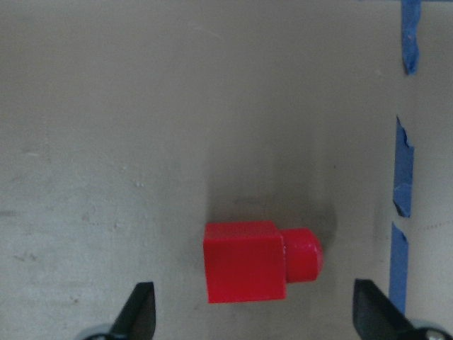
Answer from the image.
<question>gripper cam: up or down to line up with the block near (249, 263)? Format: JSON</question>
<answer>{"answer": "up"}</answer>
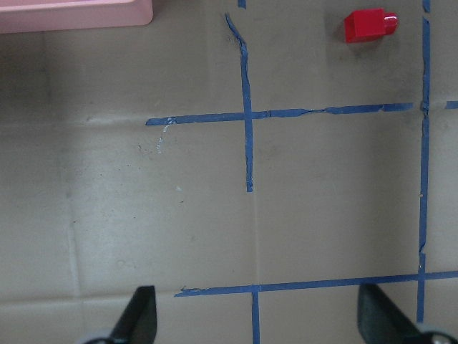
<question>gripper cam: up or down to line up with the red block near (368, 25)? Format: JSON</question>
<answer>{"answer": "up"}</answer>
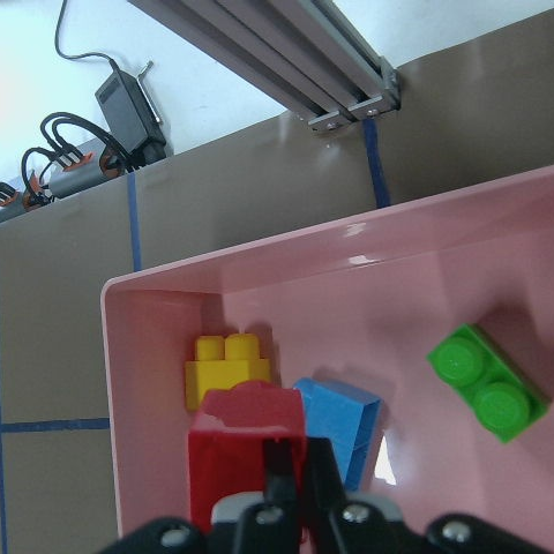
<question>gripper cam: up or down to line up with the aluminium post near (267, 52)? Format: JSON</question>
<answer>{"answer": "up"}</answer>
